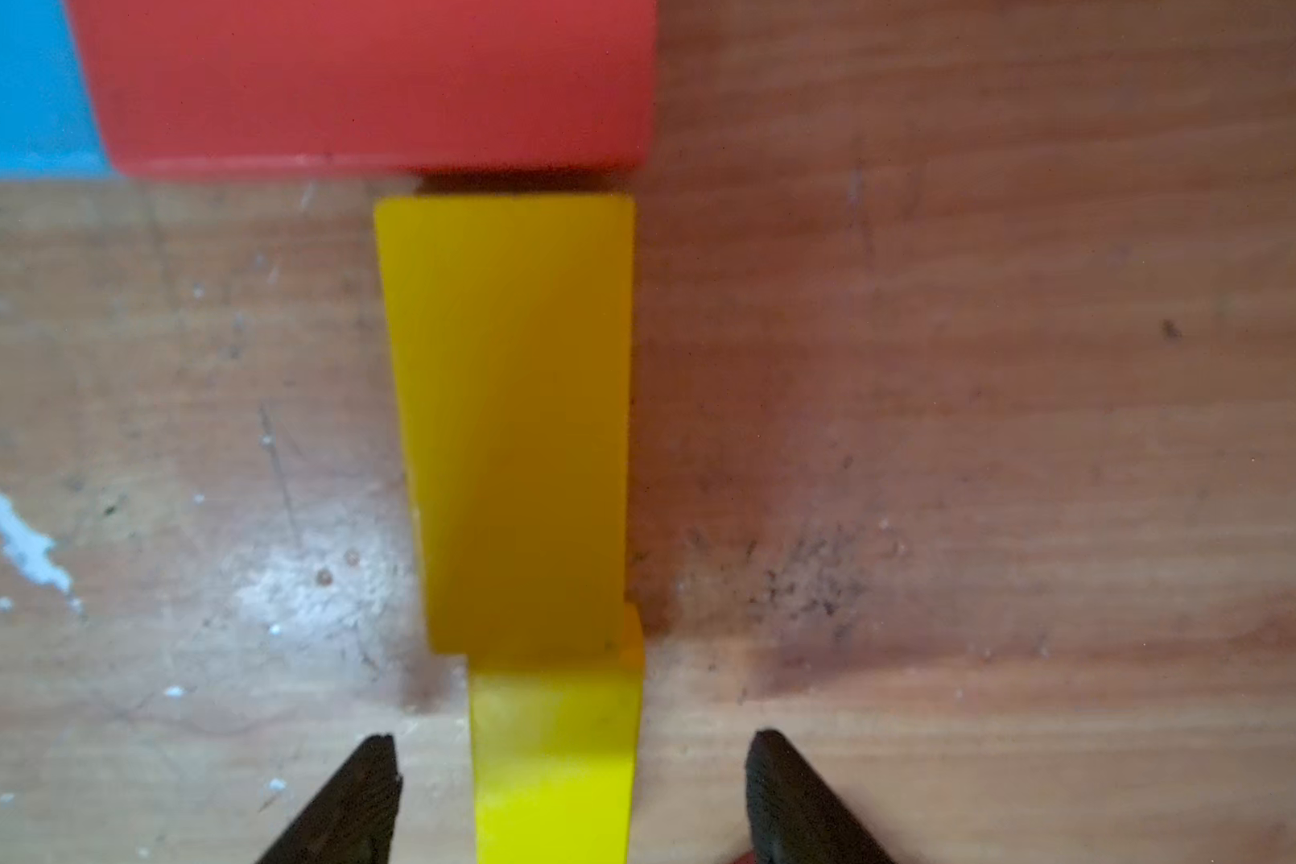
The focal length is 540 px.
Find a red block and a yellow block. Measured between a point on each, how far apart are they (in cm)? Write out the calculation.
Red block: at (294, 79), depth ≈ 6.0 cm
Yellow block: at (556, 717), depth ≈ 8.8 cm
Gap across the image ≈ 8.3 cm
Depth gap = 8.8 - 6.0 = 2.8 cm
Straight-line distance = sqrt(gap across the image^2 + depth gap^2) = sqrt(8.3^2 + 2.8^2) = 8.8 cm
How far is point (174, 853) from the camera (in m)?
0.119
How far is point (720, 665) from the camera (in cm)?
10.6
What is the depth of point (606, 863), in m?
0.101
